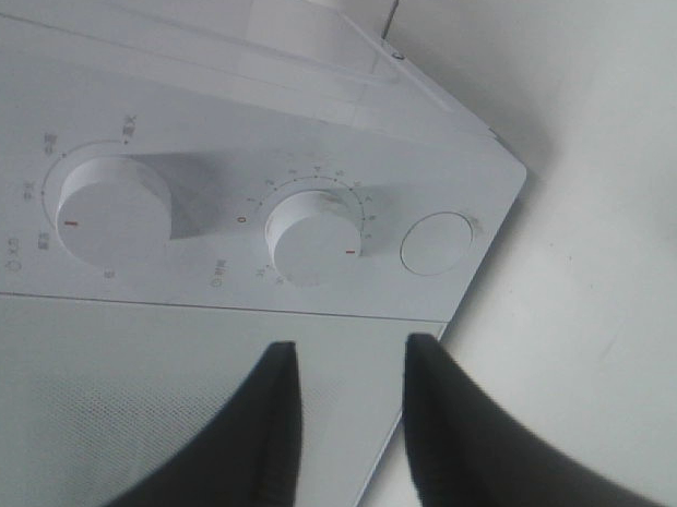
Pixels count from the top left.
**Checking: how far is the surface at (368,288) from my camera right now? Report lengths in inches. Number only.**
10.1

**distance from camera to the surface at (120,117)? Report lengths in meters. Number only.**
0.187

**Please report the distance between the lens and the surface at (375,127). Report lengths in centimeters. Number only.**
22.2

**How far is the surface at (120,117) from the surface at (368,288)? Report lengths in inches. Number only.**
5.1

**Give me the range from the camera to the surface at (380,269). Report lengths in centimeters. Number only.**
25.1

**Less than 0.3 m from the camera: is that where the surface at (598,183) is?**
yes

